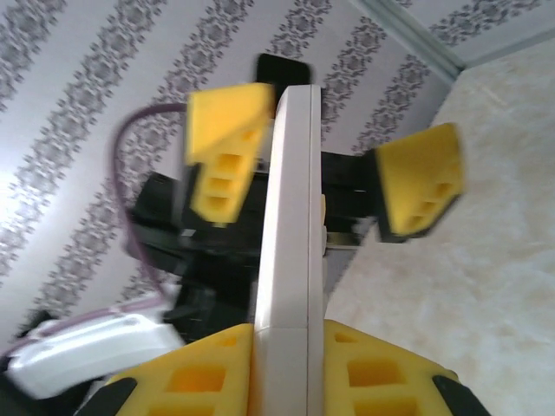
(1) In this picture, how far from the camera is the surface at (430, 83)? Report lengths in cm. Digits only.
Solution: 78.1
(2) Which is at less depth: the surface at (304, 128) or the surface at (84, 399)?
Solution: surface at (304, 128)
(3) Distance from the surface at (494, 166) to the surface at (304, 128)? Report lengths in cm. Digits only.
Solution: 50.3
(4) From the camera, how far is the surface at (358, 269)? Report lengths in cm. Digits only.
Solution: 68.1
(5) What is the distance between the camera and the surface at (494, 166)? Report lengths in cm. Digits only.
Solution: 50.2
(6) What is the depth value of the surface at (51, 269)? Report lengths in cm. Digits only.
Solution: 65.7
